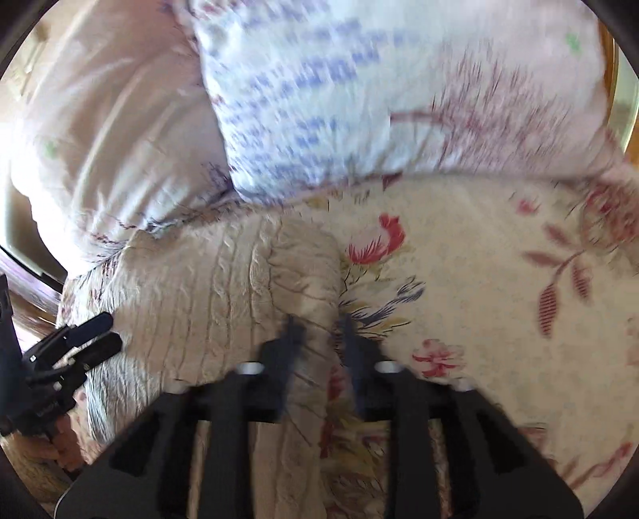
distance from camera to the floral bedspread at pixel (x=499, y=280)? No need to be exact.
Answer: Roughly 127mm
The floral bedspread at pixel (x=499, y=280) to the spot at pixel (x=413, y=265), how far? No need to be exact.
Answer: Roughly 60mm
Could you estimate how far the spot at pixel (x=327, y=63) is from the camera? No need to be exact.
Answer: Roughly 113mm
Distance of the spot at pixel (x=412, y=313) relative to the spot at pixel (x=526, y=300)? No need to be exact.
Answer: Roughly 80mm
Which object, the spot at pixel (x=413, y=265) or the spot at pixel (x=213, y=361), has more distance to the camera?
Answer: The spot at pixel (x=413, y=265)
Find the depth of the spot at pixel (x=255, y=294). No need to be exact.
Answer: Roughly 130mm
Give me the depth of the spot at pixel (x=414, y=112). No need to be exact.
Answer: Roughly 121mm
